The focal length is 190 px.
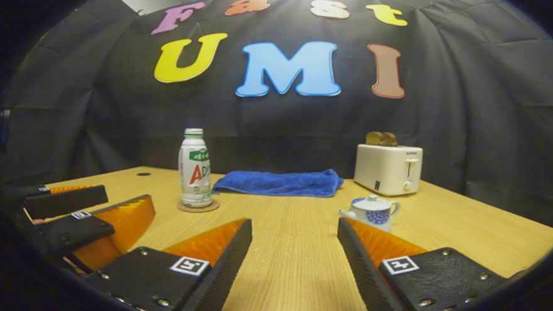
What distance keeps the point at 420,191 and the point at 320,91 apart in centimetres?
51.2

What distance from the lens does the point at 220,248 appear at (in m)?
0.097

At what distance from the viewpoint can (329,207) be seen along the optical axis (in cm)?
39.0

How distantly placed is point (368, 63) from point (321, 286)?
2.523 ft

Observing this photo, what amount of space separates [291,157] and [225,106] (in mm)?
313

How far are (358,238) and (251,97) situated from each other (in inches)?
24.25

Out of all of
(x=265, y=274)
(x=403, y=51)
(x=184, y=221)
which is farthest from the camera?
(x=403, y=51)

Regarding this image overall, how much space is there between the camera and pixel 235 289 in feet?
0.461

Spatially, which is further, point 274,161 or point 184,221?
point 274,161

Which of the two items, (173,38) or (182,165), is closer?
(182,165)

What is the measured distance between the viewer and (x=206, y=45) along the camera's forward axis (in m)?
0.619

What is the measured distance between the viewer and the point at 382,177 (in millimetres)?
448

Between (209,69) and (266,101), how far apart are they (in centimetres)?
28.3

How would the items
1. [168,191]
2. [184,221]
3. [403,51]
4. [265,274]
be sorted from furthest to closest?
[403,51]
[168,191]
[184,221]
[265,274]

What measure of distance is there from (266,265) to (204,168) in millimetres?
237

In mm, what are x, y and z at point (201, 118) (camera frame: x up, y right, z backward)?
(157, -277, -658)

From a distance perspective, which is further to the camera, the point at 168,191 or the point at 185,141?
the point at 168,191

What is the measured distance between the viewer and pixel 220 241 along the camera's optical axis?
0.106 m

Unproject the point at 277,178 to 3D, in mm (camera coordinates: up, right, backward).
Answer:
(-74, 3, -537)

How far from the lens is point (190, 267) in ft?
0.213

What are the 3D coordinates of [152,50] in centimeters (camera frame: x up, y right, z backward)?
(57.3, -59.4, -59.1)

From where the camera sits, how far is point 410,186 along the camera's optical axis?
0.432 meters

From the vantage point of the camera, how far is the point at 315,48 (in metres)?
0.589
